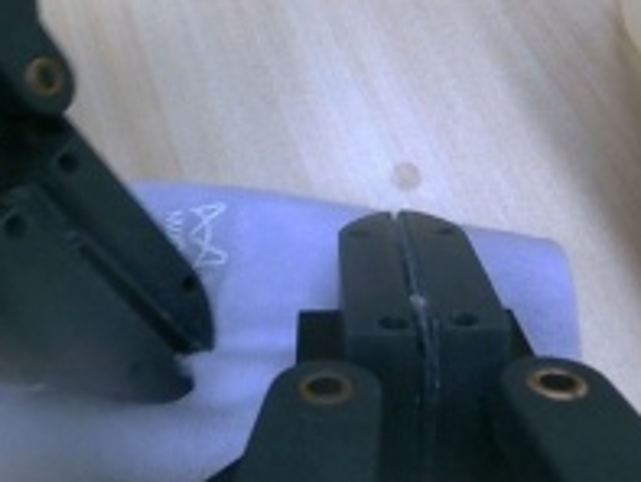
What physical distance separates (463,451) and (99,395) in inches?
1.82

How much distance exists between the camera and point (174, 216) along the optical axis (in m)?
0.11

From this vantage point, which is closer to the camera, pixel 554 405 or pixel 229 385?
pixel 554 405

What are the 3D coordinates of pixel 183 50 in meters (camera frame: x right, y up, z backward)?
(-0.032, 0.044, -0.165)

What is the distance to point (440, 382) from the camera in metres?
0.07

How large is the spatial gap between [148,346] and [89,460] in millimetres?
16

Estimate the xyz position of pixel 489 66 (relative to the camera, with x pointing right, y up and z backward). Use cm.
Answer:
(3.7, 3.8, -15.5)

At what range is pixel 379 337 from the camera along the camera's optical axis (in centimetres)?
6.8

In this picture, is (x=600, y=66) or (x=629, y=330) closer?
(x=629, y=330)

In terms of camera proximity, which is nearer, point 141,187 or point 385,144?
point 141,187

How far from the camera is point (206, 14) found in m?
0.17

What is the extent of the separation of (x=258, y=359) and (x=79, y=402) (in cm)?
2.3

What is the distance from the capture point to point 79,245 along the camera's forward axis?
0.314 ft

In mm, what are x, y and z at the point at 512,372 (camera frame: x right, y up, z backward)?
(18, -12, -66)

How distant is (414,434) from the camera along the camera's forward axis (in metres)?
0.07

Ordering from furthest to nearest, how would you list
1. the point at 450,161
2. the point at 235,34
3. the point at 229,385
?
the point at 235,34 > the point at 450,161 > the point at 229,385

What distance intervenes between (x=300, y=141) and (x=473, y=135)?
0.119 ft

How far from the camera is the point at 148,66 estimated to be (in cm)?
16.4

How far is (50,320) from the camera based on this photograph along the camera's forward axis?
9.1 centimetres

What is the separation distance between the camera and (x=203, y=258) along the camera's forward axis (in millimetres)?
106

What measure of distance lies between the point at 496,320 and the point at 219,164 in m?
0.09

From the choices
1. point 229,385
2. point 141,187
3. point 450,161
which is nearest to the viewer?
point 229,385
